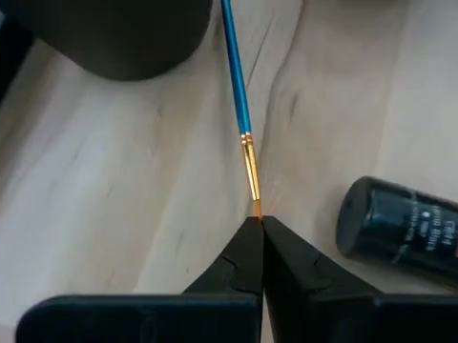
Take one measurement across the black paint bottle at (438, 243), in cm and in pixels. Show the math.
Actual size ≈ 2.6 cm
Endpoints: (431, 272), (449, 201)
Size in pixels = √((449 − 431)² + (272 − 201)²) = 73 px
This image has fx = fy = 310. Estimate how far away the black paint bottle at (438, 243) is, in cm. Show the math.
Depth = focal length × actual size ÷ size in pixels = 310 × 2.6 ÷ 73 = 11.0 cm
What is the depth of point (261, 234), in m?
0.089
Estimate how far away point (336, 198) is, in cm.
14.0
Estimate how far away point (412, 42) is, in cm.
15.7
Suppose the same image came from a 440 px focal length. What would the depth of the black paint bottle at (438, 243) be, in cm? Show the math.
Depth = focal length × actual size ÷ size in pixels = 440 × 2.6 ÷ 73 = 15.7 cm
